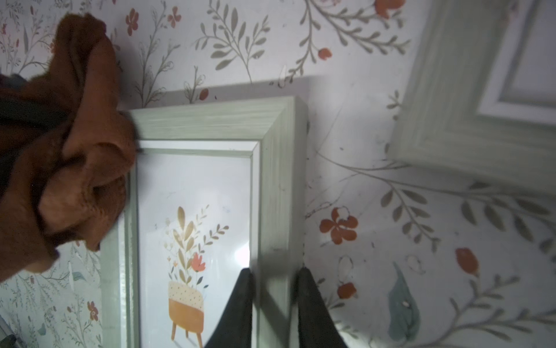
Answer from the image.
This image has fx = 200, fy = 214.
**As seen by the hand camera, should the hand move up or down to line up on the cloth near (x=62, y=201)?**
up

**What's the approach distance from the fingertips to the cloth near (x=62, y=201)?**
2 cm

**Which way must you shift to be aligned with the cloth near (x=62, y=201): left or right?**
left

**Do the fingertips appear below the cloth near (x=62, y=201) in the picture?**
yes

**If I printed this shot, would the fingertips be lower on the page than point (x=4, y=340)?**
no

